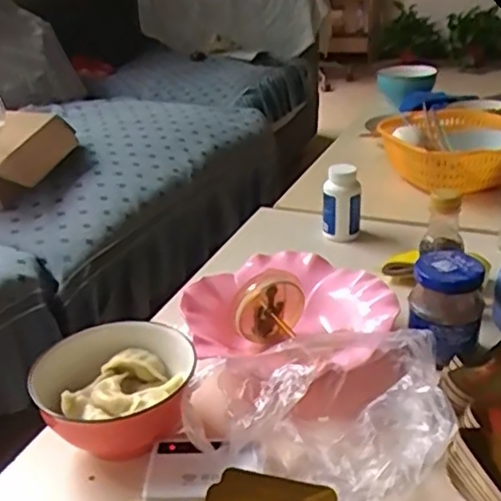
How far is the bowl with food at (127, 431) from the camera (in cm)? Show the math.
Edges: (28, 376), (192, 376)
Physical size ≈ 14.5 cm
Apparent size = 192 − 28 = 164 px
Focal length ≈ 630 px
Depth = focal length × physical size ÷ apparent size = 630 × 14.5 ÷ 164 = 55.7 cm
